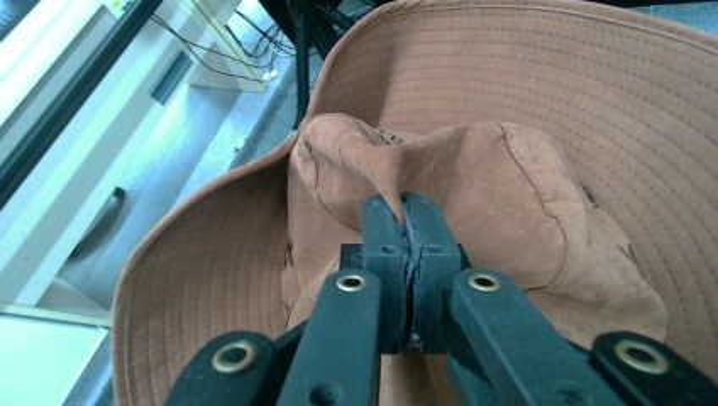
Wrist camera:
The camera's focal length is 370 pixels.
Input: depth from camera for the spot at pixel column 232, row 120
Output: 1699 mm
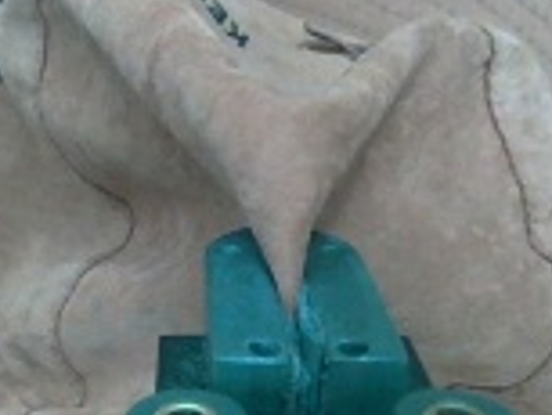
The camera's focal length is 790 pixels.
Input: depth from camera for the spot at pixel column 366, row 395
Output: 82 mm
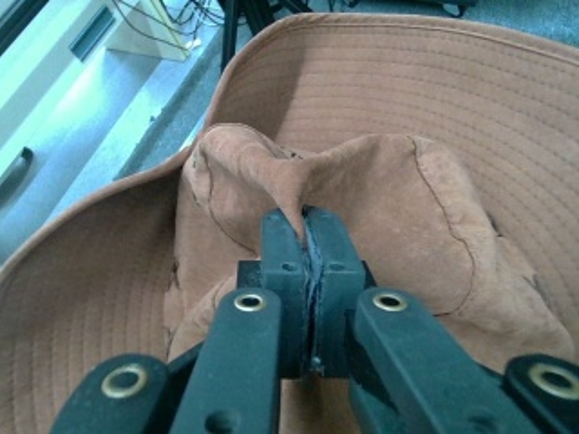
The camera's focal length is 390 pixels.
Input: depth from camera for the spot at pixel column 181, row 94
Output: 1605 mm
